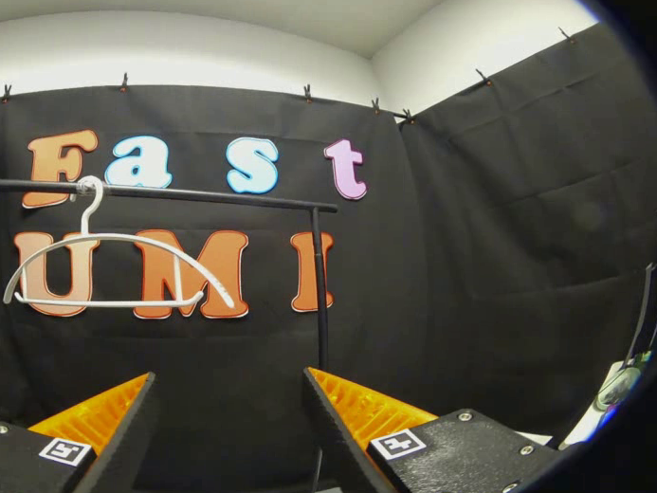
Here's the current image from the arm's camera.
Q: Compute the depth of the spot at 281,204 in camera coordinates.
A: 0.533 meters.
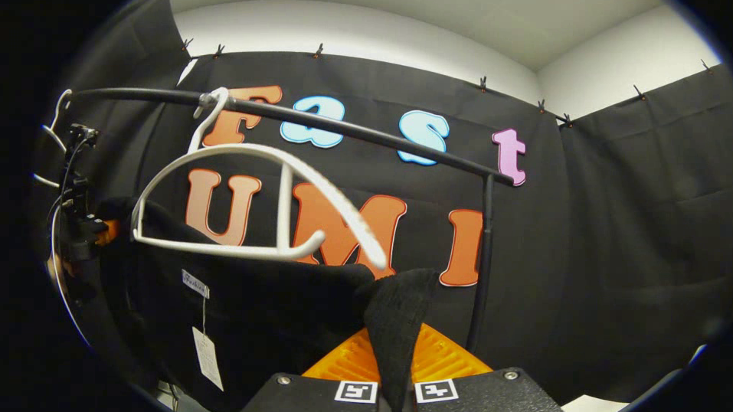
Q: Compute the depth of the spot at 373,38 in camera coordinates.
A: 1.589 meters.
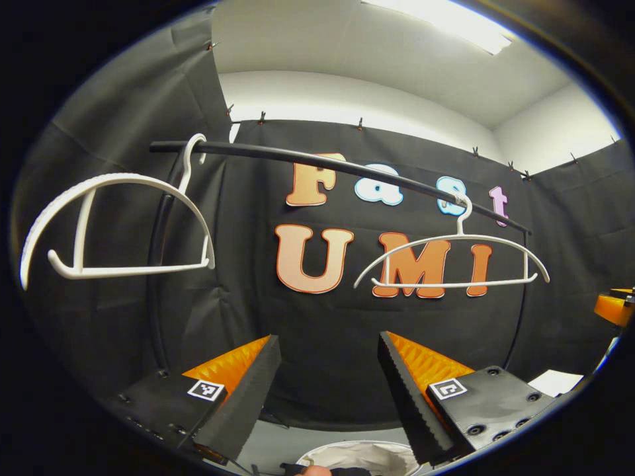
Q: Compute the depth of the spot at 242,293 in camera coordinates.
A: 0.907 meters.
